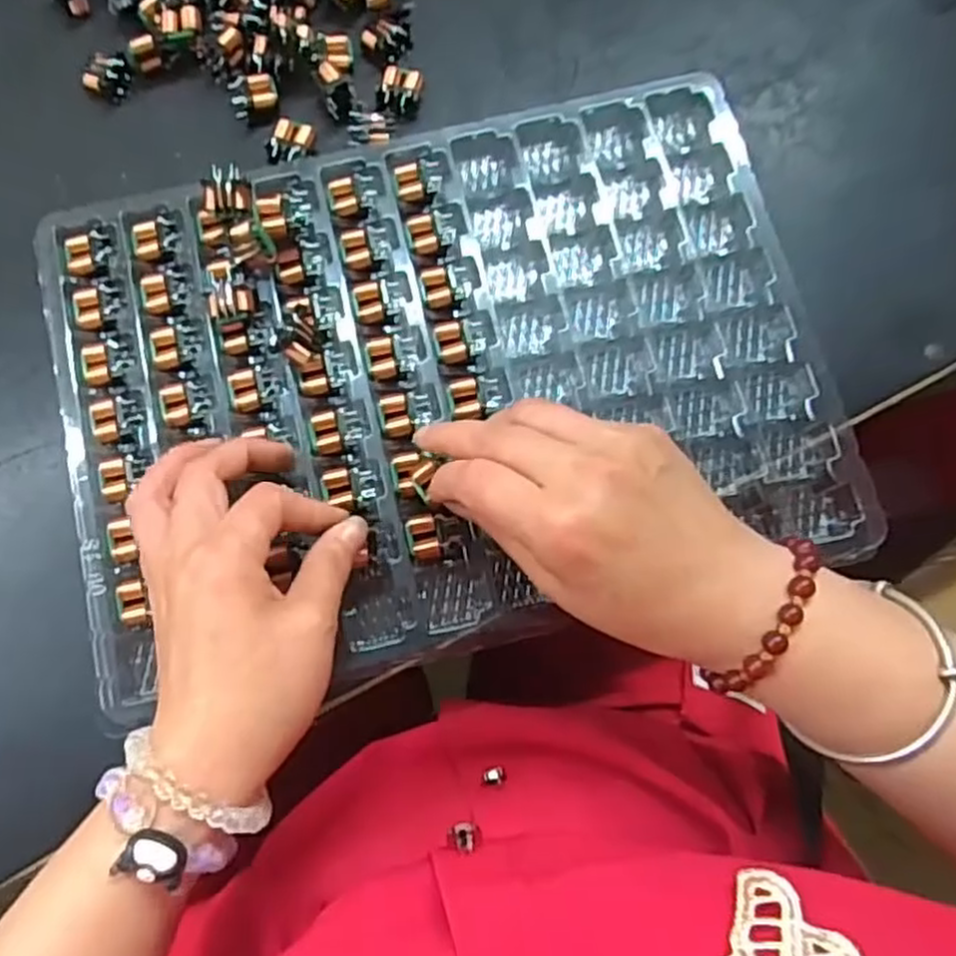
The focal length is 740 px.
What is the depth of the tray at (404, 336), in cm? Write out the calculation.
Edges: (67, 480), (810, 330)
Real size ≈ 34.6 cm
Apparent size = √((810 − 67)² + (480 − 330)²) = 758 px
Distance = focal length × real size / apparent size = 740 × 34.6 / 758 = 33.8 cm
